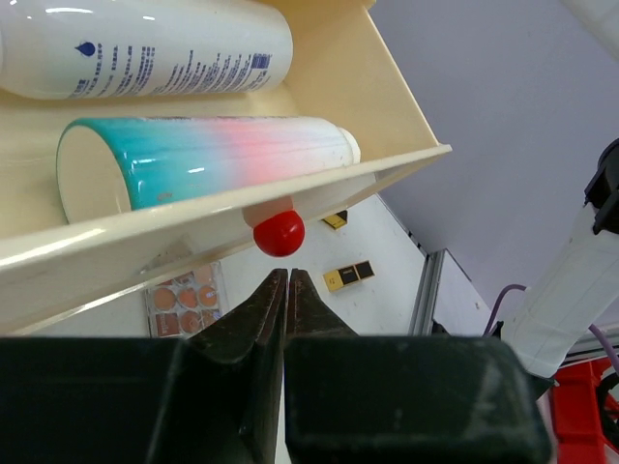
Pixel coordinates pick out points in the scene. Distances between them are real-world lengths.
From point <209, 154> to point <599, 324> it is 81.0 cm.
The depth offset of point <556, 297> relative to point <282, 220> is 24.3 cm.
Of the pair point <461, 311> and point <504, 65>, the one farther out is point <461, 311>.
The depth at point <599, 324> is 67.2 cm.
